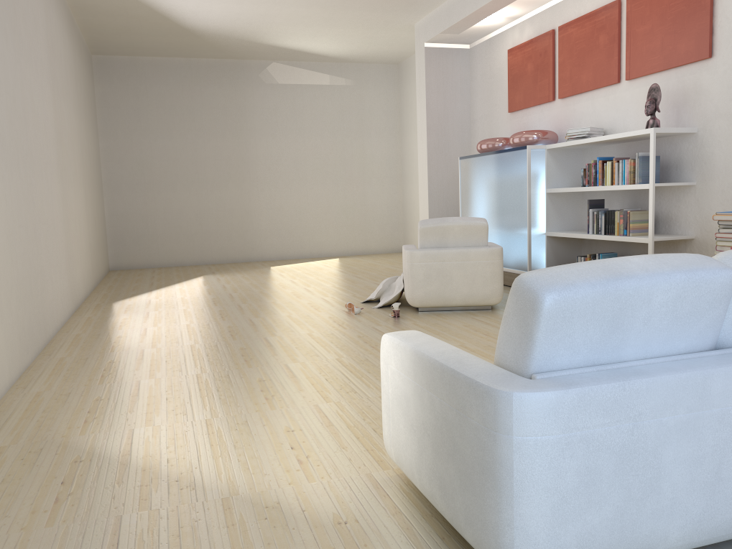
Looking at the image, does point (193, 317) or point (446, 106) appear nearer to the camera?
point (193, 317)

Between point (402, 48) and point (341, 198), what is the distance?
2903 millimetres

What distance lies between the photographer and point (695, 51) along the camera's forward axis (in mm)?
5384

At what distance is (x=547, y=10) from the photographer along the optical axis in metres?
7.41

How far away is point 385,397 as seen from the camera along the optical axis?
2331mm

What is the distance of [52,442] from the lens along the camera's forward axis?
114 inches

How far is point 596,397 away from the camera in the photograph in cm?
157

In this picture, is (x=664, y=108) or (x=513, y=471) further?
(x=664, y=108)

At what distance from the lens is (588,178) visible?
6.29 meters

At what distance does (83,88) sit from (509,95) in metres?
5.87

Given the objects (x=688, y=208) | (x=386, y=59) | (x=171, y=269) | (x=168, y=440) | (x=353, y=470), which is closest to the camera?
(x=353, y=470)

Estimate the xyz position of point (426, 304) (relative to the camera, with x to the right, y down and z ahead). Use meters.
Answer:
(0.55, 0.27, 5.80)

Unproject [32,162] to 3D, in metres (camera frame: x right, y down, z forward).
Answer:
(-2.60, -0.87, 4.97)

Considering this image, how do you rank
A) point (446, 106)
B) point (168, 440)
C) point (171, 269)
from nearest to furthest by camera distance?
1. point (168, 440)
2. point (446, 106)
3. point (171, 269)

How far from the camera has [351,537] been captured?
78.1 inches

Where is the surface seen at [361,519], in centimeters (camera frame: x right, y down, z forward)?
(-1, 80, 209)

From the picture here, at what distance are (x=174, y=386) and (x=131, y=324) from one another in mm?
2283

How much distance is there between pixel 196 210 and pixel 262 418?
8.72m

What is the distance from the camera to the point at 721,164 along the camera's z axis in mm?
5256

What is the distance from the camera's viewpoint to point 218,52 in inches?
418

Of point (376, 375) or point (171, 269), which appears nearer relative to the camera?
point (376, 375)

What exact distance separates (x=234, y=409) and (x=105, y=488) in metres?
0.93

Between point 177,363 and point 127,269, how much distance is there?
732 centimetres
